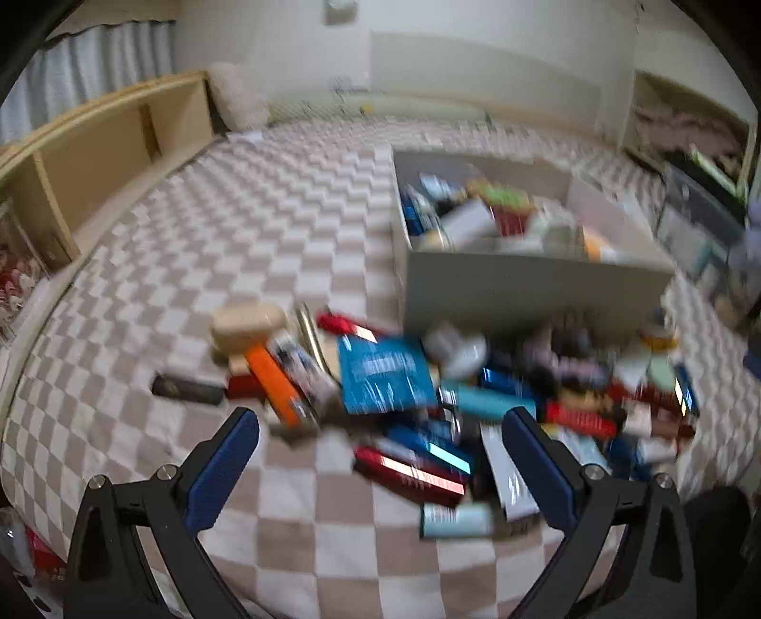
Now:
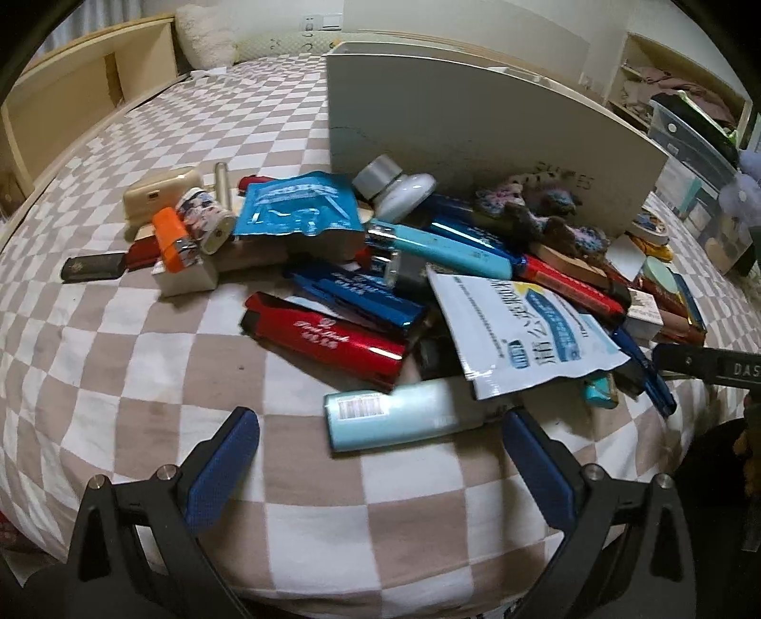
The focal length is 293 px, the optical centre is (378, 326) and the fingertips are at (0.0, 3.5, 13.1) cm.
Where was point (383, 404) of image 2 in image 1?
[453, 516]
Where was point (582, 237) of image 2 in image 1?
[592, 378]
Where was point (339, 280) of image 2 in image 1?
[420, 433]
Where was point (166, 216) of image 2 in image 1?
[266, 365]
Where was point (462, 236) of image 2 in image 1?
[504, 388]
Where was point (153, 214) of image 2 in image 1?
[245, 351]
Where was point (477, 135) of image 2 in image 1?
[520, 300]
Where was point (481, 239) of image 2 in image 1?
[517, 390]
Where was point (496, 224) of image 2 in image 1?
[529, 375]
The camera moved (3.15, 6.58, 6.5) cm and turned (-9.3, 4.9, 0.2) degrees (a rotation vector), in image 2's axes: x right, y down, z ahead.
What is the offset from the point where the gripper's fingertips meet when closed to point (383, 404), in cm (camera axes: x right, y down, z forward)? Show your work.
In image 1: (453, 516)
Lens distortion: too large to triangulate
Depth by eye ~ 11.0 cm
Right of the camera = (x - centre x) * depth / focal length = (383 - 378) * 11.0 / 293 = 0.2 cm
Down from the camera = (y - centre y) * depth / focal length = (404 - 326) * 11.0 / 293 = 2.9 cm
From the fingertips = (right, down, depth) - fingertips = (0.2, 2.9, 11.0) - (0.0, 3.5, 13.1) = (0.2, -0.6, -2.1) cm
Would the fingertips close on that exact spot? maybe
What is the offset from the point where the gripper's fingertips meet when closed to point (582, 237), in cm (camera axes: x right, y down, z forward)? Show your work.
In image 1: (592, 378)
Lens distortion: too large to triangulate
Depth by eye ~ 15.2 cm
Right of the camera ~ 13.5 cm
Down from the camera ~ -5.8 cm
From the fingertips = (right, down, depth) - fingertips = (13.5, -5.8, 15.2) - (0.0, 3.5, 13.1) = (13.5, -9.3, 2.1) cm
Would the fingertips close on that exact spot? no
